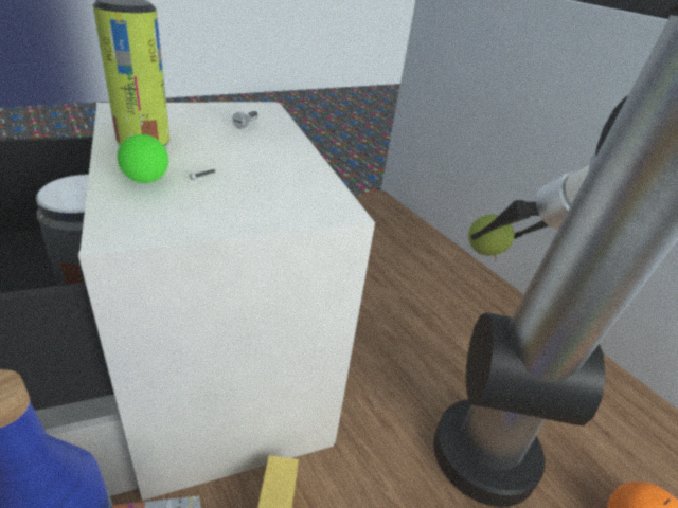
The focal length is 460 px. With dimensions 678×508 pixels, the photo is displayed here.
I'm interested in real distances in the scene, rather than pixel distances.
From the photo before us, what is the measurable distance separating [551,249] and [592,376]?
0.490 ft

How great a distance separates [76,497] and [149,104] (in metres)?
0.340

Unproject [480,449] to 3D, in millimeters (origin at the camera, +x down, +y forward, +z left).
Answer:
(233, 551, -169)

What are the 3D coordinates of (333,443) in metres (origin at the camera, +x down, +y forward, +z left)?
(0.244, 0.592, 0.007)

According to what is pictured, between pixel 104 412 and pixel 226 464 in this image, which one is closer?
pixel 226 464

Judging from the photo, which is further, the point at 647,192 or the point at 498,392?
the point at 498,392

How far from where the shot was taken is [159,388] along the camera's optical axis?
0.426 meters

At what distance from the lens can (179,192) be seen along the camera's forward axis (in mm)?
414

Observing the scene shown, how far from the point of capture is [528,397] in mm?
464

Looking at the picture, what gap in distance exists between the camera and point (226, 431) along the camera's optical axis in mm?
498

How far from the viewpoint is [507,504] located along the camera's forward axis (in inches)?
21.53

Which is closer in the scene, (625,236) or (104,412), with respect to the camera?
(625,236)

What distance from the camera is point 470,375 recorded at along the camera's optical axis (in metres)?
0.530

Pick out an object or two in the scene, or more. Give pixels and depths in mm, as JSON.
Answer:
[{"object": "can", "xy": [132, 68], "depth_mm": 424}, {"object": "ball", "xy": [142, 158], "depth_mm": 393}]

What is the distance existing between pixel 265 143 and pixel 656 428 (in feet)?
2.245

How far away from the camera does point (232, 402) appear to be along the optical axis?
0.474 meters

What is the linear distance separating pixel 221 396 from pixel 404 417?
0.288 metres

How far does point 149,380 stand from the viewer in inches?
16.36
